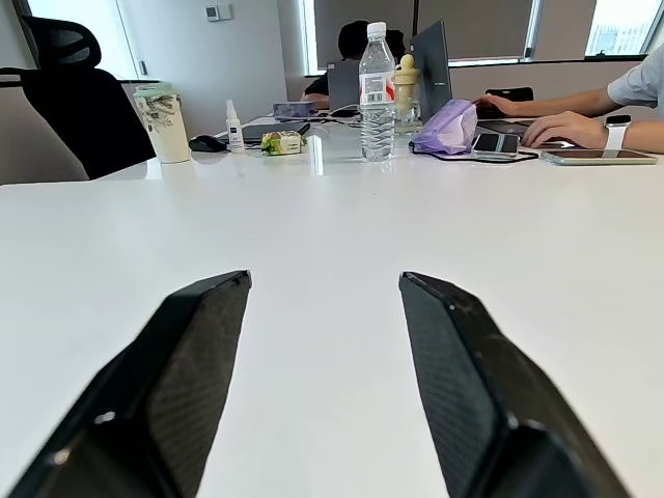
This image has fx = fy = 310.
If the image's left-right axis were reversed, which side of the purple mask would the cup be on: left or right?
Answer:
right
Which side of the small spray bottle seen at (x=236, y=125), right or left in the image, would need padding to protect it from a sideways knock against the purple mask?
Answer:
right
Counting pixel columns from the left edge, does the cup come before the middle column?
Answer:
yes
